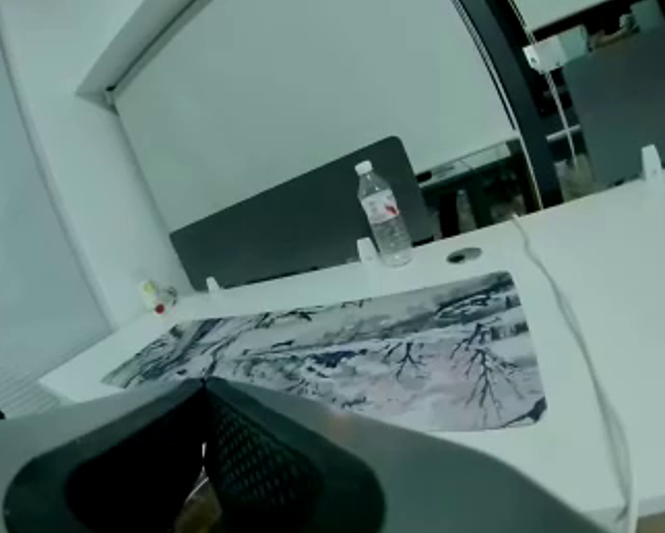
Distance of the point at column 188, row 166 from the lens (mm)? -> 1051 millimetres
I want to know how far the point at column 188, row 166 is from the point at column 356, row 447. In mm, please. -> 1188 millimetres
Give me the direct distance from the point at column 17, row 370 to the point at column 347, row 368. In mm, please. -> 1015 millimetres
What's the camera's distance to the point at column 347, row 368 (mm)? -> 436 millimetres
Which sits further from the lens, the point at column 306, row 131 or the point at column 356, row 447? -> The point at column 306, row 131
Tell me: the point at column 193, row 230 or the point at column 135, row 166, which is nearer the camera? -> The point at column 193, row 230
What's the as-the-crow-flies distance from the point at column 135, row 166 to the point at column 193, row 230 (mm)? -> 560 millimetres
